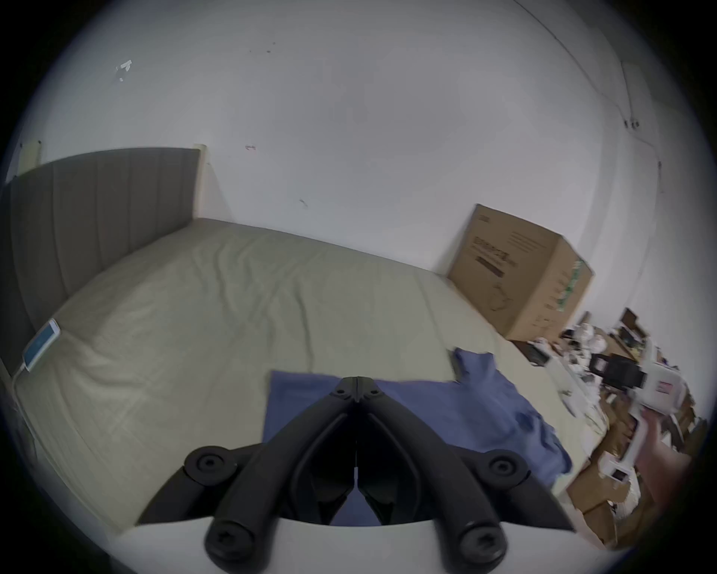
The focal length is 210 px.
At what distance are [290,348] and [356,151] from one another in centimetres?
90.7

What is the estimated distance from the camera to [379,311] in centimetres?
65.3

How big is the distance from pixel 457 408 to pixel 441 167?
1.078 metres

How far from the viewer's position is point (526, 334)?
2.434ft

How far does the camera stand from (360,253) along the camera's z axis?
110.6cm

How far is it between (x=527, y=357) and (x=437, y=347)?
1.650 feet

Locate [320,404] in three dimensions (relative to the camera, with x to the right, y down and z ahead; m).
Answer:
(-0.016, 0.050, 0.080)

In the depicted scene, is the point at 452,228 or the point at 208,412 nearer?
the point at 208,412

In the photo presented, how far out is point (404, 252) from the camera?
3.803ft

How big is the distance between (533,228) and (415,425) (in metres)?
0.999

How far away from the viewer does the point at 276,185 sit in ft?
2.950

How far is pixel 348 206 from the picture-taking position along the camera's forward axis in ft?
3.284

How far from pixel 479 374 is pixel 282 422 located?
487 mm

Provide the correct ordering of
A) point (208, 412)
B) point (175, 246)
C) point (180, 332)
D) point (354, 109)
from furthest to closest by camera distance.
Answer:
point (354, 109), point (175, 246), point (180, 332), point (208, 412)

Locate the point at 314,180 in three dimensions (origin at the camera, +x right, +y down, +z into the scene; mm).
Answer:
(-209, -514, 917)

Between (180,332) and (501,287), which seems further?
(501,287)

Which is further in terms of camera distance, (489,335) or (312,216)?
(312,216)

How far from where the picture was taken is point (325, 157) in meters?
0.868

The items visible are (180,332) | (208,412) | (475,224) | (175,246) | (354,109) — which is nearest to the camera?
(208,412)

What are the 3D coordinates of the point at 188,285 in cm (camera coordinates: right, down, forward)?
(-46.2, -0.7, 45.6)

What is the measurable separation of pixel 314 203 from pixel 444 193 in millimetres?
688

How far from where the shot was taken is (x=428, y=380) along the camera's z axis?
0.439 m

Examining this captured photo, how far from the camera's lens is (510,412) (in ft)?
1.248
